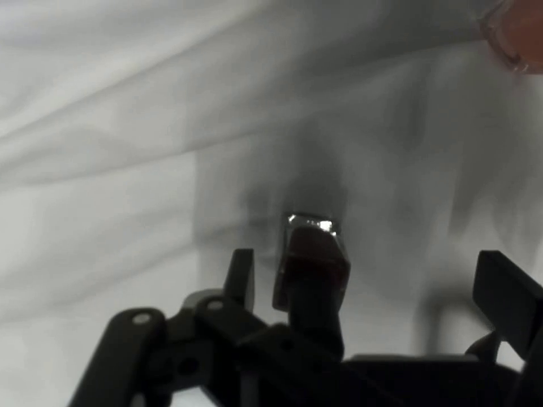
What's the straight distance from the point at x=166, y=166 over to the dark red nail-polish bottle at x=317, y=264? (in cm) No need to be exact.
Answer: The distance is about 8 cm.
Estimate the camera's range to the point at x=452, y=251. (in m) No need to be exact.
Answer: Roughly 0.20 m from the viewpoint.
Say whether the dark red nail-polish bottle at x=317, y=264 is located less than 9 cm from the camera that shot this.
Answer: Nope
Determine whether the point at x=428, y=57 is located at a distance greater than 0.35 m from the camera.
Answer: Nope
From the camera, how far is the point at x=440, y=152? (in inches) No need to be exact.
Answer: About 7 in.
